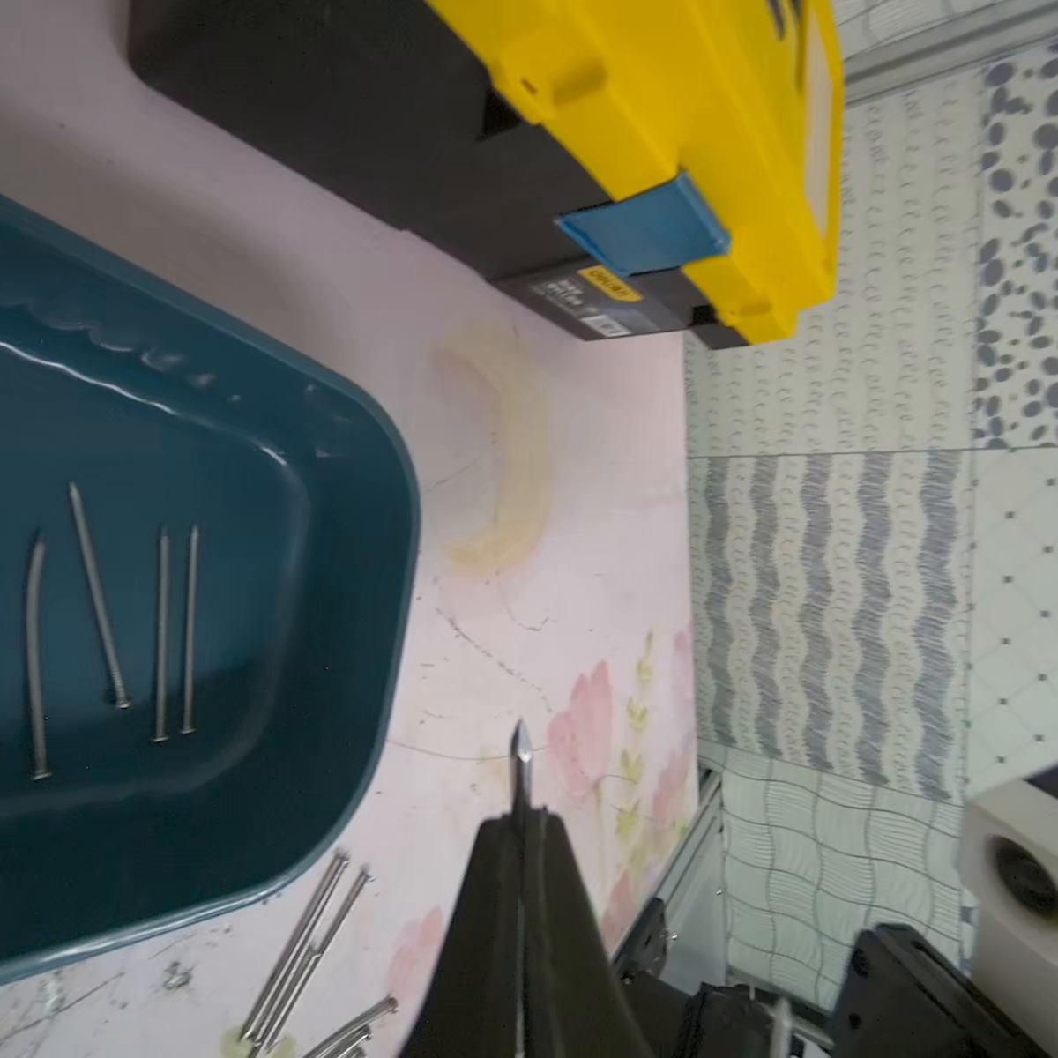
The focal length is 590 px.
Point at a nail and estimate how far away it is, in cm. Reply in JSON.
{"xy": [97, 592], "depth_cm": 20.4}
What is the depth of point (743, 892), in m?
0.801
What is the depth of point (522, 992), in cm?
6.8
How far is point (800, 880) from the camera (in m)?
0.750
